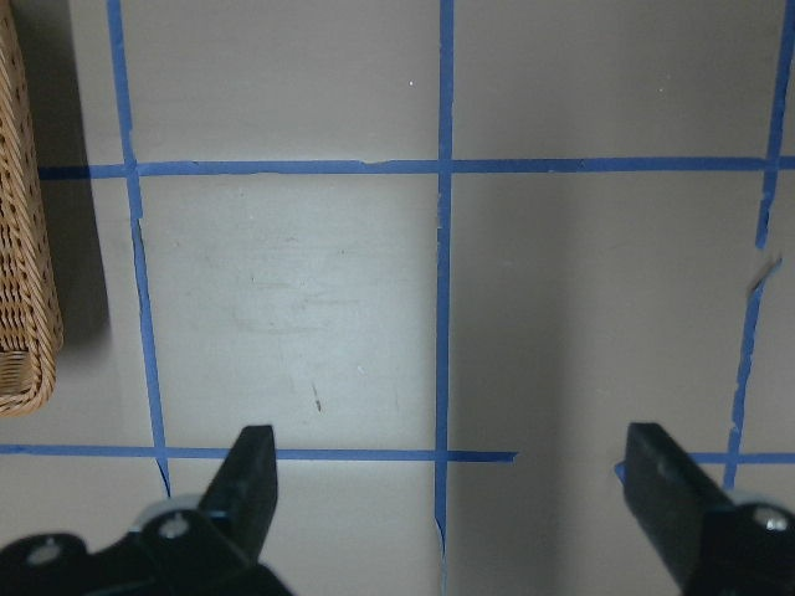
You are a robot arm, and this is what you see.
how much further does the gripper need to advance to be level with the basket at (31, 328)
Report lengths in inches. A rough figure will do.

9 in

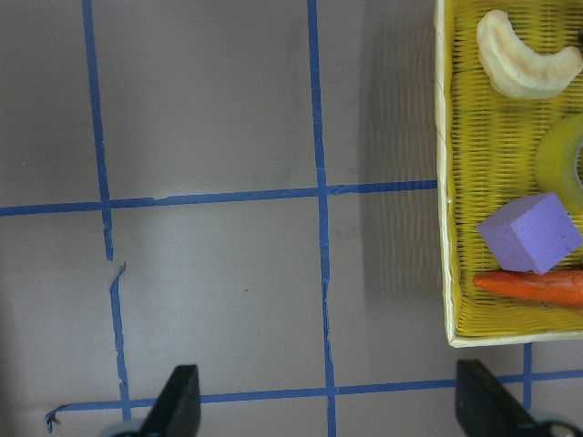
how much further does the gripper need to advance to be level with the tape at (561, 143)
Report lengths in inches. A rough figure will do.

11 in

